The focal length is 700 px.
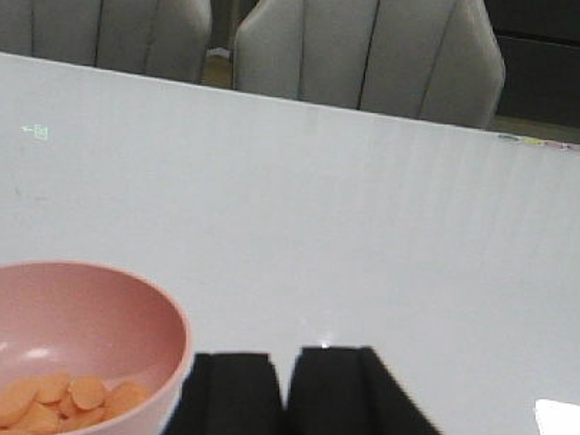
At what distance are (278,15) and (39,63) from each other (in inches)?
18.82

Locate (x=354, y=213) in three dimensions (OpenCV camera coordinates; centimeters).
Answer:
(5.7, -0.3, 62.7)

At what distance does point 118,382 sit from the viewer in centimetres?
37.0

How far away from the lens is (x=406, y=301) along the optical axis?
0.505 metres

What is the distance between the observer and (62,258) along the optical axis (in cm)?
49.4

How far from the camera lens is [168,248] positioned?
52.7cm

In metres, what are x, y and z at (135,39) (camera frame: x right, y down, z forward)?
(-0.295, -0.340, 1.337)

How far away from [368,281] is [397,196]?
6.65 inches

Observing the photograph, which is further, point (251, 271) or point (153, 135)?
point (153, 135)

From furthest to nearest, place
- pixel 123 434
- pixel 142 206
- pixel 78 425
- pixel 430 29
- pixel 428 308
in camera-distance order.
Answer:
pixel 430 29, pixel 142 206, pixel 428 308, pixel 78 425, pixel 123 434

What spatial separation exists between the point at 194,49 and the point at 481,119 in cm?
51.3

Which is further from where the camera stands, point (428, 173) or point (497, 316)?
point (428, 173)

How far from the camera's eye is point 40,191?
58.3 cm

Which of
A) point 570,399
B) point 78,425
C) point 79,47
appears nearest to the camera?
point 78,425

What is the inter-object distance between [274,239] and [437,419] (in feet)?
0.700

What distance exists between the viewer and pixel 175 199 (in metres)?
0.604

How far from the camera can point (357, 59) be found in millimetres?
1306

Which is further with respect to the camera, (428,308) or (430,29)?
(430,29)

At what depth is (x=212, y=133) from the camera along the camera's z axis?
763mm

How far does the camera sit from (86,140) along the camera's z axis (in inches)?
27.30

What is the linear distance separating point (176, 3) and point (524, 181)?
765mm

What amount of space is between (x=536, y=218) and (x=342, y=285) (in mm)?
254

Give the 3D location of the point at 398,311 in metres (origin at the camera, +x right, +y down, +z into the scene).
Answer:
(0.075, 0.065, 0.492)
